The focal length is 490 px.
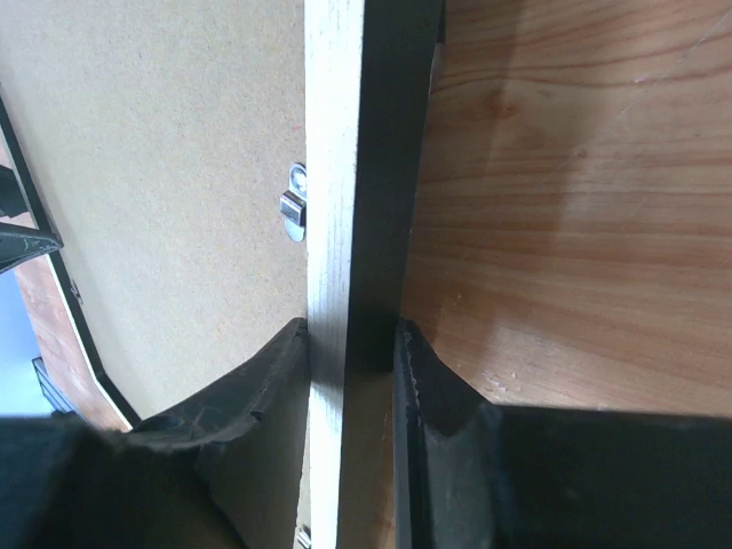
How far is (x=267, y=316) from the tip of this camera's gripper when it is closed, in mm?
53

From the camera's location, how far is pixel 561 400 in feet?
0.48

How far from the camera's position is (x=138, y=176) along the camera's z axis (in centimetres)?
23.6

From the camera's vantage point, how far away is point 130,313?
0.32 m

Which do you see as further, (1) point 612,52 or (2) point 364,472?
(2) point 364,472

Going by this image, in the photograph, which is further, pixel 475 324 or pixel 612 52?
pixel 475 324

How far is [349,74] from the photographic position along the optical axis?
0.10m

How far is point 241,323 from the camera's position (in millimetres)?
209

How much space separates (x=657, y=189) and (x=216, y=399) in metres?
0.10

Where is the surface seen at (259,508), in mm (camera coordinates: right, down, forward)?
(-18, 38, 80)

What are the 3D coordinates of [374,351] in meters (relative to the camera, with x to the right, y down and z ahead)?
(0.002, 0.021, 0.133)

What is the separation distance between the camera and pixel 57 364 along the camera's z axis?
716 millimetres

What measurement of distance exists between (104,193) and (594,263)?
0.26 metres

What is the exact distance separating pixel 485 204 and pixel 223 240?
10.7 cm

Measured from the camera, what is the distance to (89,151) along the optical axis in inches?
10.64

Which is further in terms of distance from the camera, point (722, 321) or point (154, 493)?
point (722, 321)

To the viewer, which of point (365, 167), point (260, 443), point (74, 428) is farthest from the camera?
point (365, 167)

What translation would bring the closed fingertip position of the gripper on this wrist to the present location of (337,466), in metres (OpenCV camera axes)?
(-0.002, 0.042, 0.002)

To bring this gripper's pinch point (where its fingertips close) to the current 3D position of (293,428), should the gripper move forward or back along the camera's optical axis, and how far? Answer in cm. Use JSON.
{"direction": "back", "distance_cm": 3.8}

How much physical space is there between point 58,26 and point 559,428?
30.7 cm

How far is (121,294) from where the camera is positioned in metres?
0.32

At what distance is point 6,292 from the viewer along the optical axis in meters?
0.84

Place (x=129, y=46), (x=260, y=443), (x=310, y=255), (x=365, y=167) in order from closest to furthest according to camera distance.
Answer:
(x=260, y=443)
(x=365, y=167)
(x=310, y=255)
(x=129, y=46)

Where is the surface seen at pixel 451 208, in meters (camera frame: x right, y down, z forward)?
(0.026, -0.020, 0.152)

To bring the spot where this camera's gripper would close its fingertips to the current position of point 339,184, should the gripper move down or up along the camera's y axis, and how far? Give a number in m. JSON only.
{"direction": "up", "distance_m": 0.037}

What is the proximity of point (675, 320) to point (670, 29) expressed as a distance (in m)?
0.07
